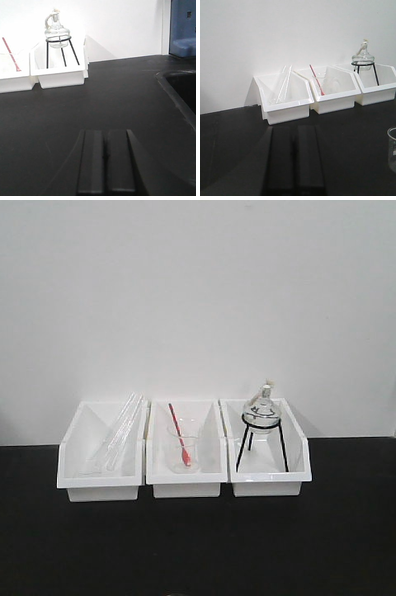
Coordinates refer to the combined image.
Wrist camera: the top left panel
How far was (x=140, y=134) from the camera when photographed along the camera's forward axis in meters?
0.376

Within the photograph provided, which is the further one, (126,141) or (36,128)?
(36,128)

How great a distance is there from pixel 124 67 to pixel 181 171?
17.80 inches

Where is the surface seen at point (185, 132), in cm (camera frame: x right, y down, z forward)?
(15.9, 6.2, 36.3)

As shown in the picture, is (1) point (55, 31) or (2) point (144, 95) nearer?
(2) point (144, 95)

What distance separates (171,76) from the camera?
58.5cm

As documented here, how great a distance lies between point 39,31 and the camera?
73.6 cm

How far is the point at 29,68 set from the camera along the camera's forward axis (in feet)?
1.879

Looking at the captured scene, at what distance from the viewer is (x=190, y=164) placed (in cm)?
30.2

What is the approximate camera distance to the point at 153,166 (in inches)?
3.18

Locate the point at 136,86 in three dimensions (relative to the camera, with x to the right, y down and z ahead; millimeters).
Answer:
(107, -32, 556)

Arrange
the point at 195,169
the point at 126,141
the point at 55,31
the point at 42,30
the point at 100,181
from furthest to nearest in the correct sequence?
the point at 42,30 > the point at 55,31 > the point at 195,169 > the point at 126,141 > the point at 100,181

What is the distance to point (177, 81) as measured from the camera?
0.583m

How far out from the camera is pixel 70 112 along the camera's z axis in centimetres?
47.7

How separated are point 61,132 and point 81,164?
1.115ft

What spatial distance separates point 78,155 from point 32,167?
0.281 meters

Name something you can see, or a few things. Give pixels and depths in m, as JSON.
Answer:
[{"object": "black tripod", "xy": [47, 55], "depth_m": 0.621}, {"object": "flask", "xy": [55, 30], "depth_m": 0.592}, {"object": "red rod", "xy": [10, 55], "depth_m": 0.694}]

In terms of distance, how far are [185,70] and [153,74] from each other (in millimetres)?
97
